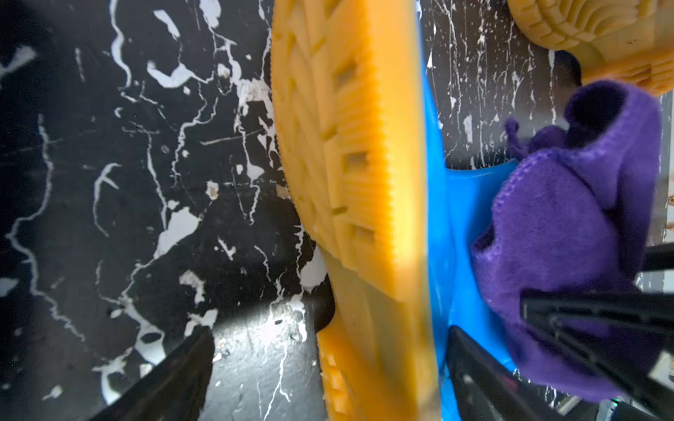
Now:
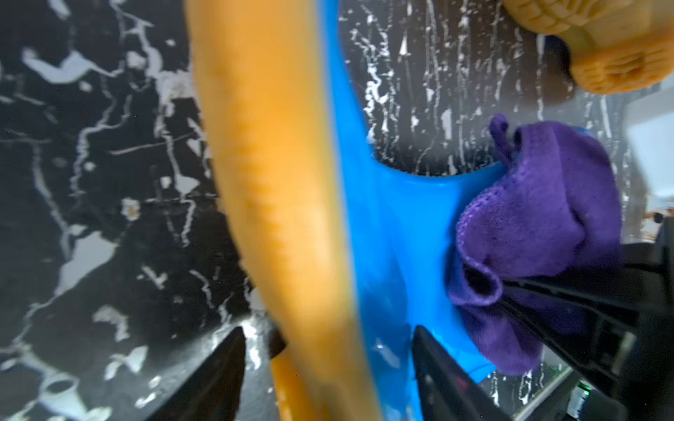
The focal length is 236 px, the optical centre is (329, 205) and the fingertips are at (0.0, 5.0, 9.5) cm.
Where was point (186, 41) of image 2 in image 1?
[261, 56]
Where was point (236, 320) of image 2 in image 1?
[288, 294]
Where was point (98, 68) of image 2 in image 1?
[196, 76]
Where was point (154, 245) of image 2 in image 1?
[228, 222]
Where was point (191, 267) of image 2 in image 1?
[255, 243]
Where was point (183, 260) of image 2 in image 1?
[250, 236]
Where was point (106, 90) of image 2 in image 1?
[200, 94]
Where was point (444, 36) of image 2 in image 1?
[464, 52]
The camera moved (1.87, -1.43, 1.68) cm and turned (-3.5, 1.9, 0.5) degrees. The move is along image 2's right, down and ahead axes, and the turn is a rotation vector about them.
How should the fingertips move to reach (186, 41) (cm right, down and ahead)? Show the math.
In image 1: (261, 56)
Lens distortion: small
With the camera's turn undone = (261, 56) rotated by (3.5, -1.9, -0.5) degrees = (248, 34)
Parallax in x = 248 − 186 = 62 px
Pixels from centre = 248 − 329 = -81 px
Depth = (focal length × move right − pixels from centre × move ahead) ÷ parallax = (236 × 1.87 − (-81) × 1.68) ÷ 62 = (441.32 − (-136.08)) ÷ 62 = 577.4 ÷ 62 = 9.3 cm
Right of the camera ≈ -5.6 cm
Down from the camera ≈ -6.1 cm
Offset = (right, down, depth) − fingertips = (-5.6, -6.1, 9.3) − (0.0, 5.0, 9.5) = (-5.6, -11.1, -0.2) cm
Is that point where the fingertips would close? no
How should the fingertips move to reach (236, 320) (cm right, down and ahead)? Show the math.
In image 1: (288, 294)
Lens distortion: small
With the camera's turn undone = (288, 294) rotated by (3.5, -1.9, -0.5) degrees = (282, 279)
Parallax in x = 282 − 236 = 46 px
Pixels from centre = 282 − 329 = -47 px
Depth = (focal length × move right − pixels from centre × move ahead) ÷ parallax = (236 × 1.87 − (-47) × 1.68) ÷ 46 = (441.32 − (-78.96)) ÷ 46 = 520.28 ÷ 46 = 11.3 cm
Right of the camera ≈ -4.5 cm
Down from the camera ≈ 5.1 cm
Offset = (right, down, depth) − fingertips = (-4.5, 5.1, 11.3) − (0.0, 5.0, 9.5) = (-4.5, 0.1, 1.8) cm
Is that point where the fingertips would close? no
